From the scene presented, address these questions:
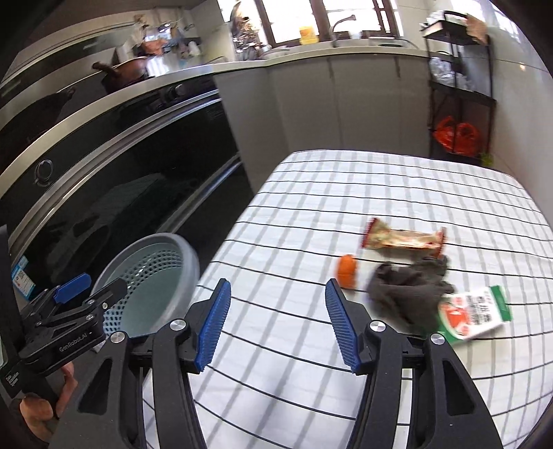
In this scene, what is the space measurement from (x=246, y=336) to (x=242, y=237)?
0.555 ft

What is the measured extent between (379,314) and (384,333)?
155 millimetres

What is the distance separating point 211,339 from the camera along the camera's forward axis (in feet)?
0.265

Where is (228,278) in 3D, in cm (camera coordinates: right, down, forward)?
(-6.9, 6.0, 28.9)

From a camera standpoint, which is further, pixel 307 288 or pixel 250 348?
pixel 307 288

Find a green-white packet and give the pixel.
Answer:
[474,316]

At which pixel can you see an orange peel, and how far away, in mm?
(346, 270), 232 mm

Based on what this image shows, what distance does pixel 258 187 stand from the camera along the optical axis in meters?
1.026

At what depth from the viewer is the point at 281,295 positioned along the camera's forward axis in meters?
0.251

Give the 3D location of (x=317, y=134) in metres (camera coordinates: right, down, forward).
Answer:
(0.234, -0.600, 1.138)

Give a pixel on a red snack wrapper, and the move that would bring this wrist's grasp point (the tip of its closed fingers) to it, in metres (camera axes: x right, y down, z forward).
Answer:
[403,238], offset (0.164, -0.033, 0.117)

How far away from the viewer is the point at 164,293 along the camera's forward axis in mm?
432

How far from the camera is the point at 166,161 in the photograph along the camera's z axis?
537 millimetres

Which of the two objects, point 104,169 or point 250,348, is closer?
point 250,348

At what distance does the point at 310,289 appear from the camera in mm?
247

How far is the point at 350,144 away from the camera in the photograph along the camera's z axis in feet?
3.601

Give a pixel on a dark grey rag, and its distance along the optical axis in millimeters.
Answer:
(404,294), 165 millimeters

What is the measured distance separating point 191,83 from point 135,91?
0.236 metres

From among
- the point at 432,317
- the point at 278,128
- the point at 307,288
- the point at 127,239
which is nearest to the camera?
the point at 432,317

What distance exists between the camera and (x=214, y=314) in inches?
3.51

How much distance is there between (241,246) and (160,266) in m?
0.233
